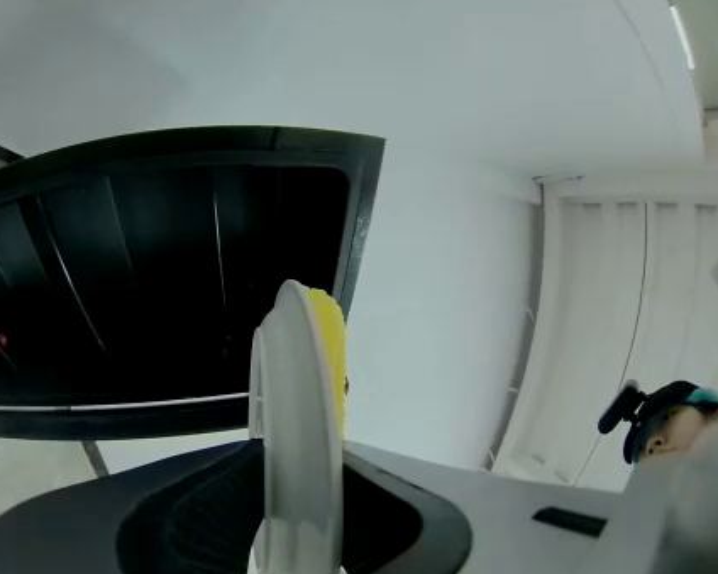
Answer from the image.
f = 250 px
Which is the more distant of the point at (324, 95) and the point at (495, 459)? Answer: point at (495, 459)
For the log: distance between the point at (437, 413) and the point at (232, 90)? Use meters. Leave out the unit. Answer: 1.9
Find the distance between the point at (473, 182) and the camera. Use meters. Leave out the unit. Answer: 1.3
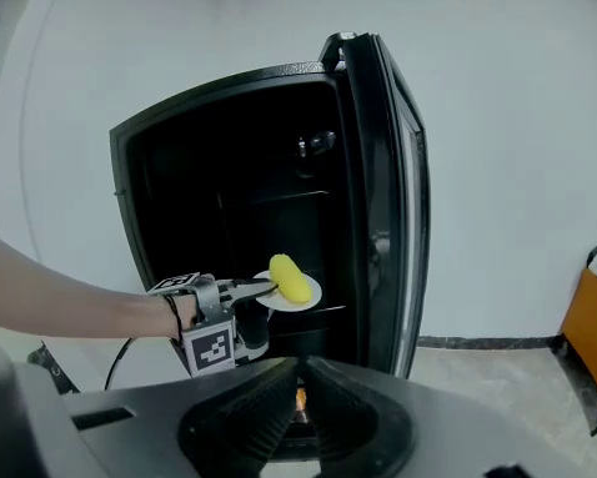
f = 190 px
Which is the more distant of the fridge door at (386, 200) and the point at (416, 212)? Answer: point at (416, 212)
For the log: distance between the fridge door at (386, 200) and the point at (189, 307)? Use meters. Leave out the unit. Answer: 0.3
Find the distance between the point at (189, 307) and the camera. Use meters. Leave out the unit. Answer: 0.2
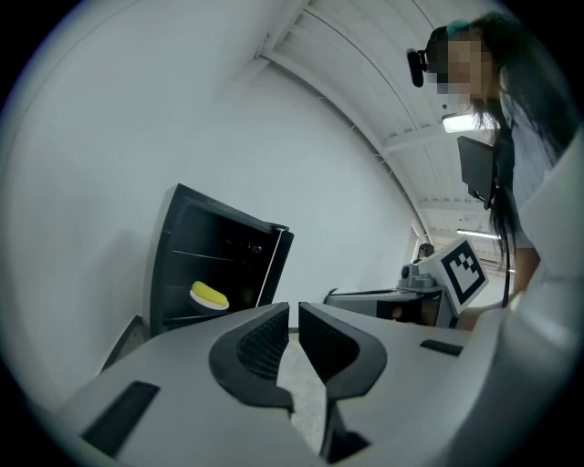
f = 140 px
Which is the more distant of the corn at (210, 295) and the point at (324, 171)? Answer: point at (324, 171)
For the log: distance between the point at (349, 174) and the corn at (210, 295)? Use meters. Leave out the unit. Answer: 1.8
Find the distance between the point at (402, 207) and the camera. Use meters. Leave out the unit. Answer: 2.7
